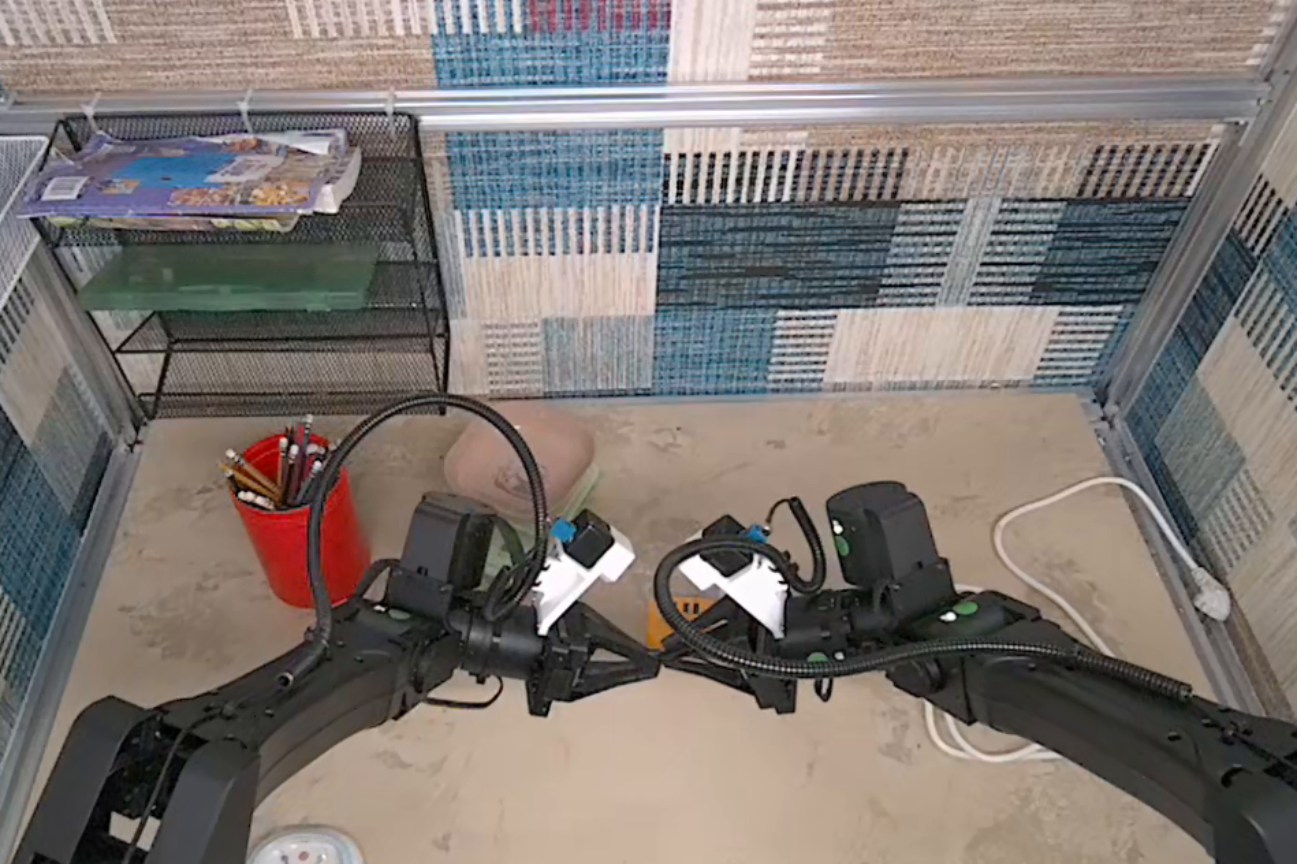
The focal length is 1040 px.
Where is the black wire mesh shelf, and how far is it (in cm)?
(343, 306), 95.1 cm
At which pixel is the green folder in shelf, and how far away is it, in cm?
(141, 276), 100.8 cm
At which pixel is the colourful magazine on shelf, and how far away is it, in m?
(265, 181), 0.830 m
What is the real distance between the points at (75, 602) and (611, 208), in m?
0.71
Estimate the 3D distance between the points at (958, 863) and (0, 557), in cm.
93.8
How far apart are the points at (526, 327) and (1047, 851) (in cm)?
74.7
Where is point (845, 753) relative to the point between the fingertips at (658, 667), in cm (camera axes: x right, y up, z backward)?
18.2, -10.1, -13.4
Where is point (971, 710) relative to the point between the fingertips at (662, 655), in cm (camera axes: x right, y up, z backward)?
17.8, -0.8, 17.8
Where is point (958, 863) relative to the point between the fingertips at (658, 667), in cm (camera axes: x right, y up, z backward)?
26.2, -17.8, -6.7
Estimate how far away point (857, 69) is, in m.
0.96
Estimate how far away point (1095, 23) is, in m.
0.93
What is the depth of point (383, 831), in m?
0.91
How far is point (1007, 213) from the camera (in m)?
1.09
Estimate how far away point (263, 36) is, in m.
0.91
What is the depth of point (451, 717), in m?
0.98
